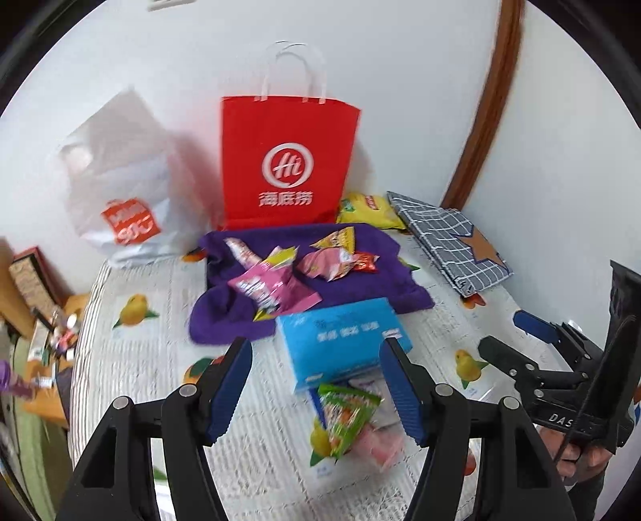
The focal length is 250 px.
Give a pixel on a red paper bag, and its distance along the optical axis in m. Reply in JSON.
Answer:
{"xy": [287, 160], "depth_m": 0.379}

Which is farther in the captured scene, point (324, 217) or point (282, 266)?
point (324, 217)

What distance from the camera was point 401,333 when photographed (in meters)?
0.29

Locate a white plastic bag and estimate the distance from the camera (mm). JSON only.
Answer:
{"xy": [120, 180], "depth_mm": 242}

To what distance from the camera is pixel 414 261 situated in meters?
0.49

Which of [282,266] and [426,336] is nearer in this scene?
[282,266]

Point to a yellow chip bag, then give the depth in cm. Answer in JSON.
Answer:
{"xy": [369, 211], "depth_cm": 54.3}

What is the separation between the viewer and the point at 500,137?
467 millimetres

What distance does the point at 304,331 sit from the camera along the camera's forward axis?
0.28 m

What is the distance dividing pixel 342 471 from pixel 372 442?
0.160 ft

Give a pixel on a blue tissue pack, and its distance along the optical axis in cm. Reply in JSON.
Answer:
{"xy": [341, 341], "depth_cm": 27.3}

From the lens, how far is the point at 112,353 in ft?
0.84

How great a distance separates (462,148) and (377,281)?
54.8 cm

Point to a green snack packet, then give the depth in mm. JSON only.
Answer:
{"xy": [345, 417], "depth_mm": 208}

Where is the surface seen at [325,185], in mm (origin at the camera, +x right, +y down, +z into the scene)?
(17, -172, 432)

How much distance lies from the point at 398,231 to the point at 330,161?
26.5 centimetres

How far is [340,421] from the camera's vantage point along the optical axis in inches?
8.12

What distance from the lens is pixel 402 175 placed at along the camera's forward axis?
605 millimetres

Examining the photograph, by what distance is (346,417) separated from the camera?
0.21 meters

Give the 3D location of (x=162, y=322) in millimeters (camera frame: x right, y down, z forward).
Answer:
(-229, 65, 313)

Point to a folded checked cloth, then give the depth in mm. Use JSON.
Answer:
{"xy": [453, 245], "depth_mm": 547}

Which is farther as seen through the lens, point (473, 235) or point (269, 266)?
point (473, 235)

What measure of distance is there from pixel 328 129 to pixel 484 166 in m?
0.54
